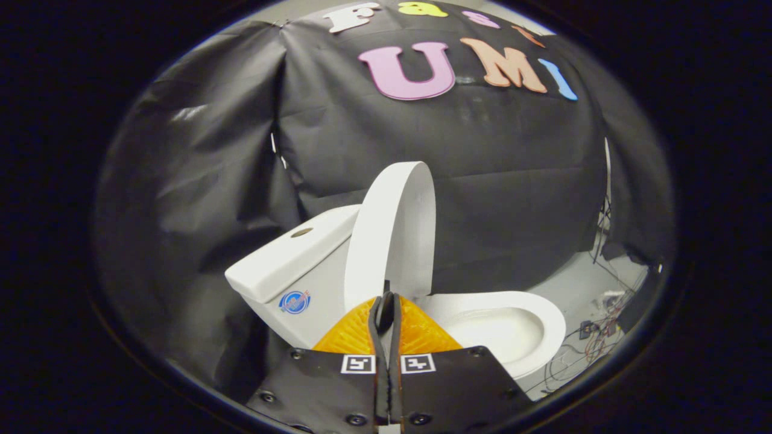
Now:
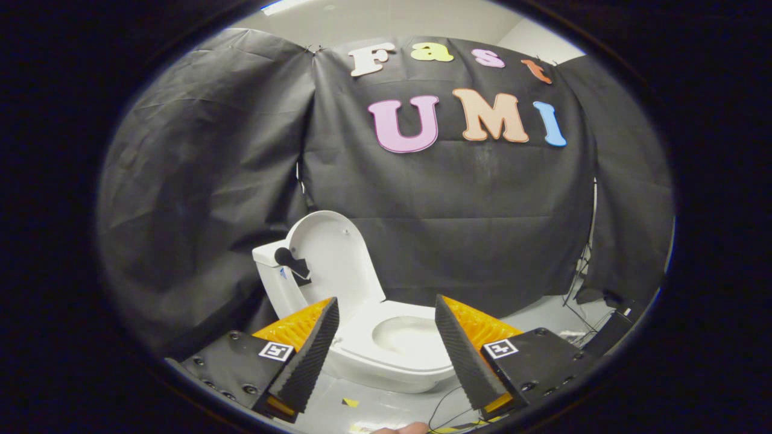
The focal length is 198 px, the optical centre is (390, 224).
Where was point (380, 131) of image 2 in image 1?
[380, 78]
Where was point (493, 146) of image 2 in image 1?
[517, 94]
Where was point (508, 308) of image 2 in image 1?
[545, 272]
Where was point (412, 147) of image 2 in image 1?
[426, 92]
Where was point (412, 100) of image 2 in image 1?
[415, 46]
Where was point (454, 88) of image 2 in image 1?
[460, 37]
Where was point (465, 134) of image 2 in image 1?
[487, 78]
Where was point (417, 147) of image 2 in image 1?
[433, 93]
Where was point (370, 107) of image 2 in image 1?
[362, 56]
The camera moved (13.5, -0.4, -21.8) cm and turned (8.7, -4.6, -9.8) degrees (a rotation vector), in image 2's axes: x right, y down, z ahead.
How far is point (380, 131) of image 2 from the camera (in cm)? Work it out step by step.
Match in image 1: (380, 78)
Lens distortion: too large to triangulate
Depth by eye ≈ 76.2 cm
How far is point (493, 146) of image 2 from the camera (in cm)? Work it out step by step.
Match in image 1: (517, 94)
Lens distortion: too large to triangulate
Depth by eye ≈ 68.2 cm
